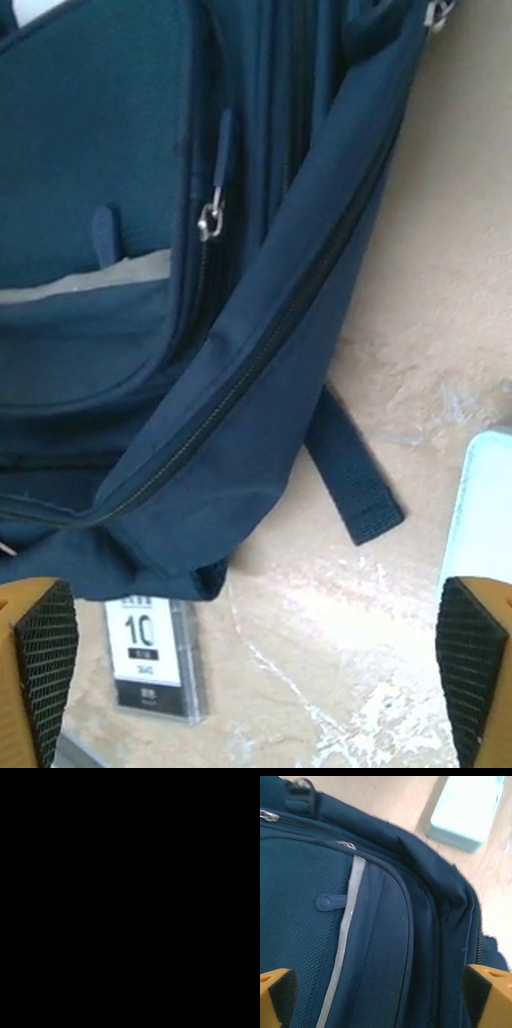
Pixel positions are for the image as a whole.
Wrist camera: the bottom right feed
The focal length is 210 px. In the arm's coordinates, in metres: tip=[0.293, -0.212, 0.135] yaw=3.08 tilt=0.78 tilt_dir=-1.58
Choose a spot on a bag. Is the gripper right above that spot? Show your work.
Bag: at (382, 934)
Spot straight below the gripper: (380, 973)
Gap right in the image ≈ 0.002 m
Gap up in the image ≈ 0.027 m
Image right, in the arm's axes = (cos(yaw), sin(yaw)) = (cos(3.08), sin(3.08)) = (-0.998, 0.062)
Image up, in the arm's axes = (-sin(yaw), cos(yaw)) = (-0.062, -0.998)
Move = gap right × image right + gap up × image up = 0.002 × (-0.998, 0.062) + 0.027 × (-0.062, -0.998) = (-0.004, -0.027) m
Target = tip + move = (0.293, -0.212) + (-0.004, -0.027) = (0.289, -0.239) m
Distance to move = √((-0.004)² + (-0.027)²) = 0.027 m
Lined up (within 0.02 m)? 0.027 ≥ 0.02, so no
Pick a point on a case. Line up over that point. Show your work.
Case: at (466, 810)
Spot straight below the gripper: (380, 973)
Gap right in the image ≈ 0.098 m
Gap up in the image ≈ 0.173 m
Image right, in the arm's axes = (cos(yaw), sin(yaw)) = (cos(3.08), sin(3.08)) = (-0.998, 0.062)
Image up, in the arm's axes = (-sin(yaw), cos(yaw)) = (-0.062, -0.998)
Move = gap right × image right + gap up × image up = 0.098 × (-0.998, 0.062) + 0.173 × (-0.062, -0.998) = (-0.109, -0.167) m
Target = tip + move = (0.293, -0.212) + (-0.109, -0.167) = (0.184, -0.379) m
Distance to move = √((-0.109)² + (-0.167)²) = 0.199 m
Lined up before moving (within 0.02 m)? 0.199 ≥ 0.02, so no
